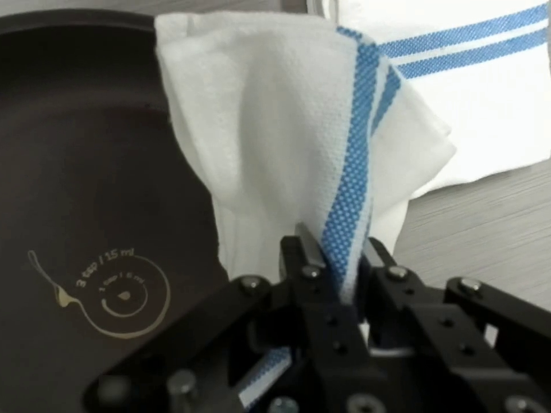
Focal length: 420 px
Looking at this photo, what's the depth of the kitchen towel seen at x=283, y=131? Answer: Roughly 5.5 inches
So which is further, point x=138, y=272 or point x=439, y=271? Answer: Point x=439, y=271
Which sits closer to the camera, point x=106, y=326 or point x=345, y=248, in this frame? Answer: Point x=345, y=248
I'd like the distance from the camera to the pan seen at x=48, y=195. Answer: Roughly 9.5 inches
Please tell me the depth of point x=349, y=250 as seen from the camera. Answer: Roughly 5.4 inches
